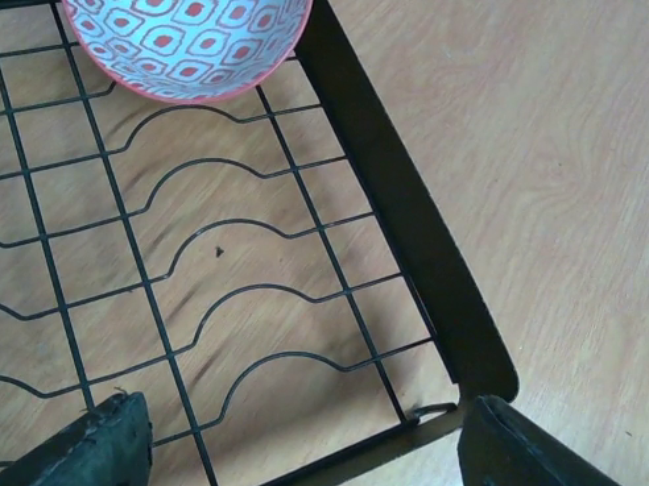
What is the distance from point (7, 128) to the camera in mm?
269

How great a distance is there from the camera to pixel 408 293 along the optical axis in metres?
0.293

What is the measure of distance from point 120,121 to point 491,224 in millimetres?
228

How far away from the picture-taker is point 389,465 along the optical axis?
0.843 ft

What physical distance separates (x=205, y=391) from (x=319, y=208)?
0.388 feet

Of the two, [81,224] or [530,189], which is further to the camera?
[530,189]

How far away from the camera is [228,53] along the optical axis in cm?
26.5

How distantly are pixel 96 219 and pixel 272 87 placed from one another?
133 millimetres

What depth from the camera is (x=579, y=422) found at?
0.951ft

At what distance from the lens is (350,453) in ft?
0.782

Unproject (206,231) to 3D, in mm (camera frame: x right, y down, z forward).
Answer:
(-64, -6, 276)

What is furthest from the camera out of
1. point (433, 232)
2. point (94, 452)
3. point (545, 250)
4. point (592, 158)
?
point (592, 158)

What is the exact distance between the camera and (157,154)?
285mm

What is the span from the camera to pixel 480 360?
9.17 inches

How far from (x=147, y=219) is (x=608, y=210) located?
294 mm

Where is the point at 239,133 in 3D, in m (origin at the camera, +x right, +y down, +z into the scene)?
(-0.050, -0.065, 0.302)

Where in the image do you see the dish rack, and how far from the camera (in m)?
(399,206), 0.259 m

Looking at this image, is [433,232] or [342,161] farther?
[342,161]
